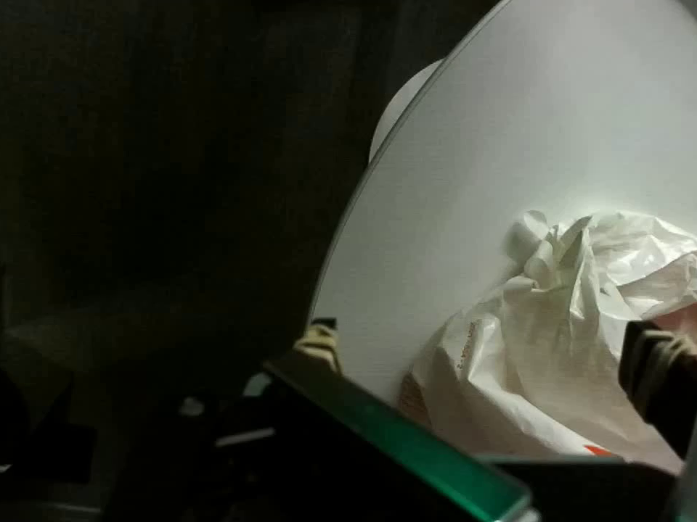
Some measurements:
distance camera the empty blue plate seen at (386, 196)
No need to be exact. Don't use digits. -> not in view
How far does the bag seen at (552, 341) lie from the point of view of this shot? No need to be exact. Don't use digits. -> three hundred ninety-nine millimetres
